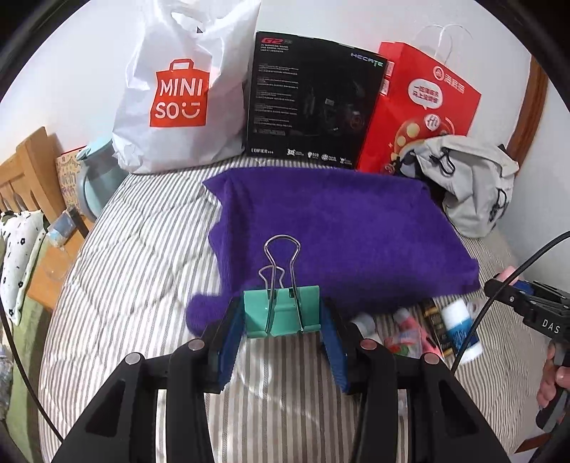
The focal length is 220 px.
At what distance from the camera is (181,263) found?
8.90 inches

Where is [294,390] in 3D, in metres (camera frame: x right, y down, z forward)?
(0.011, 0.122, 0.157)

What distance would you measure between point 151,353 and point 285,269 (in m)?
0.161

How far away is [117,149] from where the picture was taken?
0.917ft

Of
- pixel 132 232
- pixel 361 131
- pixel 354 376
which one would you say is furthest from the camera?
pixel 361 131

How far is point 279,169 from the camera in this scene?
0.296m

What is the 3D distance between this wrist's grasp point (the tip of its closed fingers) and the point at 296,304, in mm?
20

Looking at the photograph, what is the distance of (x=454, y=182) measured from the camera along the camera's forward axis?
0.887 feet

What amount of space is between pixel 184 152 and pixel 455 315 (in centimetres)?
43.4

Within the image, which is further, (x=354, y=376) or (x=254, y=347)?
(x=254, y=347)

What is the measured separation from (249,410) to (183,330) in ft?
0.308

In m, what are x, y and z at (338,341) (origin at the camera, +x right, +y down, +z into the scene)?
(0.021, 0.035, 0.074)

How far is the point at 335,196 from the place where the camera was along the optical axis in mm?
321

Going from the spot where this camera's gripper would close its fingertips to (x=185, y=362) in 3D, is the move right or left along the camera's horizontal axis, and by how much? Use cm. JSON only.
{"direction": "left", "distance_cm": 3.2}

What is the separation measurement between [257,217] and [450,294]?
0.282 meters

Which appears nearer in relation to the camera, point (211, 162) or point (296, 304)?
point (296, 304)

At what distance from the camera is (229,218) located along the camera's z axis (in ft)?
0.740

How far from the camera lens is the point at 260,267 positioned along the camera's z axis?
0.738 ft

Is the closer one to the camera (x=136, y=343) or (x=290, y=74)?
(x=136, y=343)

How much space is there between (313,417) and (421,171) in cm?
45.3

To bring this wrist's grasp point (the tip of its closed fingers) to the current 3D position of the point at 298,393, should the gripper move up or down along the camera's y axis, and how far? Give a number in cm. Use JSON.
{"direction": "down", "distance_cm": 8.9}

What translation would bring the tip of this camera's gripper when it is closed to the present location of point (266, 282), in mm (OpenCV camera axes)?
(-15, 0, 80)

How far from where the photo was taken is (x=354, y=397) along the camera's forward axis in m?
0.154

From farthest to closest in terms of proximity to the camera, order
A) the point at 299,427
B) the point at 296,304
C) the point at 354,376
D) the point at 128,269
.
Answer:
the point at 128,269
the point at 299,427
the point at 296,304
the point at 354,376

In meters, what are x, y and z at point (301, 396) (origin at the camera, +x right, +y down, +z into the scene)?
(0.017, 0.127, 0.153)

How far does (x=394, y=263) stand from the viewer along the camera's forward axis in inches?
9.97

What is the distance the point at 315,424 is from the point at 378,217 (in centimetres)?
28.1
